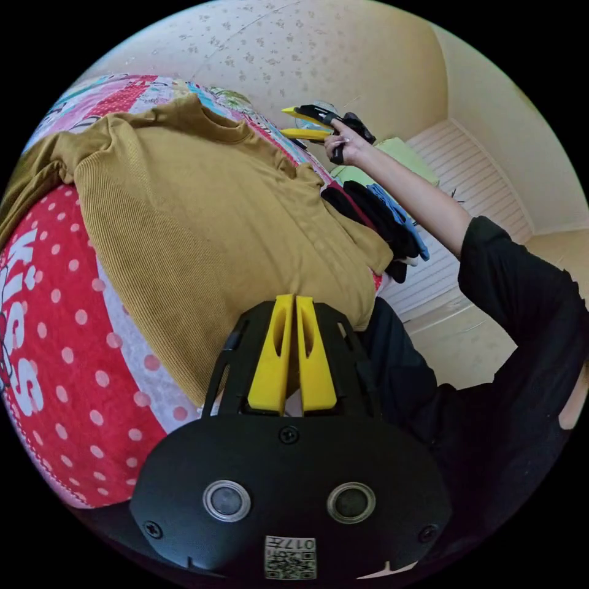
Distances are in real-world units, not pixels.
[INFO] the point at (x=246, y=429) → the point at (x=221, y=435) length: 0.9 centimeters
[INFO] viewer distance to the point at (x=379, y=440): 4.2 centimeters
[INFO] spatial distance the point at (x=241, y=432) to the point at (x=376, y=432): 4.5 centimeters
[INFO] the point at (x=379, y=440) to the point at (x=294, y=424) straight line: 2.9 centimeters
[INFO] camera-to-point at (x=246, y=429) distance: 4.6 centimeters
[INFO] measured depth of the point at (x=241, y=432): 4.5 centimeters
